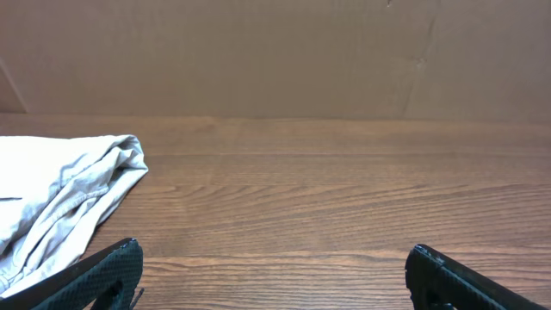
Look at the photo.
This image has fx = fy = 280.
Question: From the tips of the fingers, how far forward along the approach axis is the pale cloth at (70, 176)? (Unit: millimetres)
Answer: 196 millimetres in the pointing direction.

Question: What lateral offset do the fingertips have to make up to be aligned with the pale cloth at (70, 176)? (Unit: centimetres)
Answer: 23.0 centimetres left, roughly.

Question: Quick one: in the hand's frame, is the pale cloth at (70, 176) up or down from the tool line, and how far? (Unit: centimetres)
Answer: Move 8.5 centimetres down.

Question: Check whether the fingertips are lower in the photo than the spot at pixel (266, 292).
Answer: No.

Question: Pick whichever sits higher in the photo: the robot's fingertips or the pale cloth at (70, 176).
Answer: In the photo, the pale cloth at (70, 176) appears higher than the robot's fingertips.

